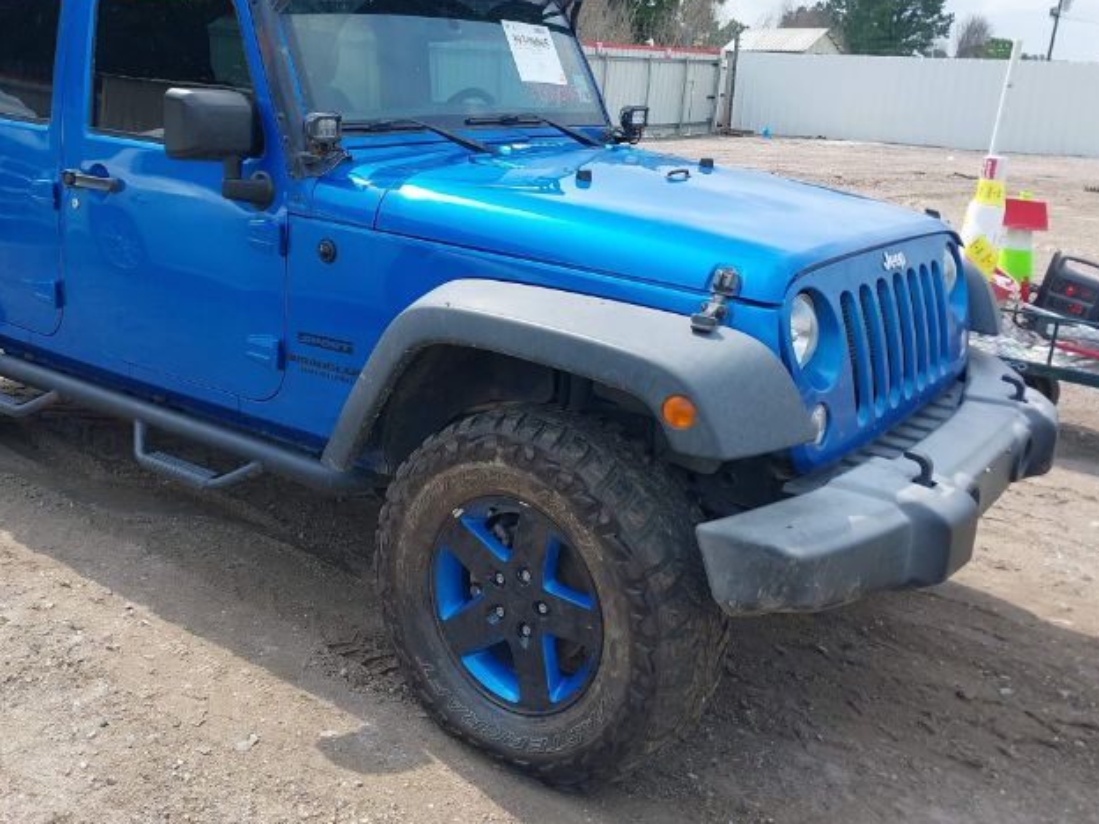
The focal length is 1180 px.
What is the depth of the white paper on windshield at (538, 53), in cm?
445.7
